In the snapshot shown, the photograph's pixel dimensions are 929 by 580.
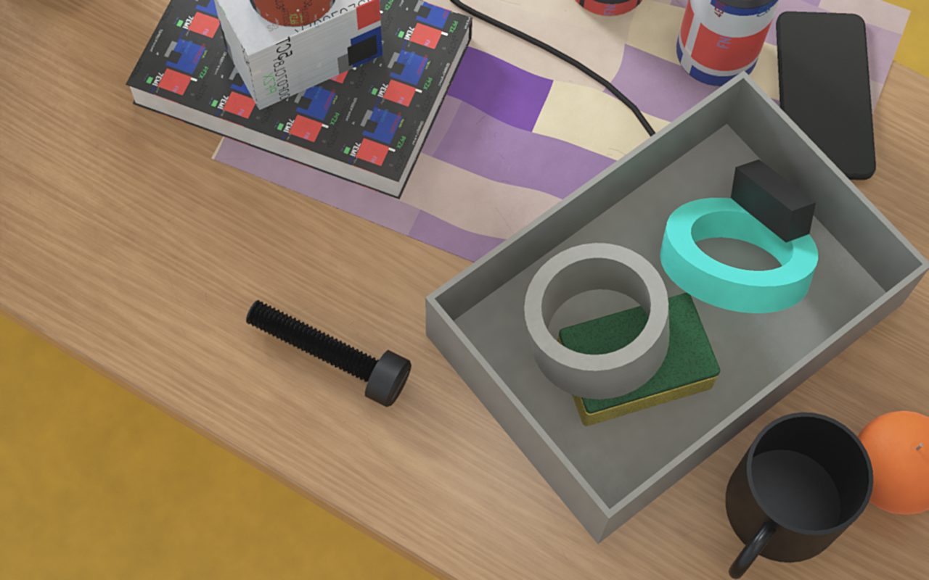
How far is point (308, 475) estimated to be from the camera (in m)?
1.12

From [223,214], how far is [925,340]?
0.54 metres

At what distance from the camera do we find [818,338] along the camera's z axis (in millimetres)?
1168

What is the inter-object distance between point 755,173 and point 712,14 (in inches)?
4.83

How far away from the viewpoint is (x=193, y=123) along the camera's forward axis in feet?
4.03

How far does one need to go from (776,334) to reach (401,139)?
31.8 cm

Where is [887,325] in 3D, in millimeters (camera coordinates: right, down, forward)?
(318, 26, 1177)

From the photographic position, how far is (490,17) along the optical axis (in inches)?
49.82

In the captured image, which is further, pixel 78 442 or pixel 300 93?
pixel 78 442

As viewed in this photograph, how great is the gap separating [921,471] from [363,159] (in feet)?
1.52

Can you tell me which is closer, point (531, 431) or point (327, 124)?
point (531, 431)

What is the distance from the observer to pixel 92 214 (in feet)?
3.94

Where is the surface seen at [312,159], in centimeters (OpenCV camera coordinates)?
(-11.7, -10.0, 120.6)

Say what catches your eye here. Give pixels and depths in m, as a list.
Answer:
- bolt [337,353]: 1.132 m

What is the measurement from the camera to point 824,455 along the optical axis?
3.649ft

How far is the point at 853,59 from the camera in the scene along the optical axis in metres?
1.25

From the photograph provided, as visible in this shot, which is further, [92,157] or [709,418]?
[92,157]

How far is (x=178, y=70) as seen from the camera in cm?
121.2
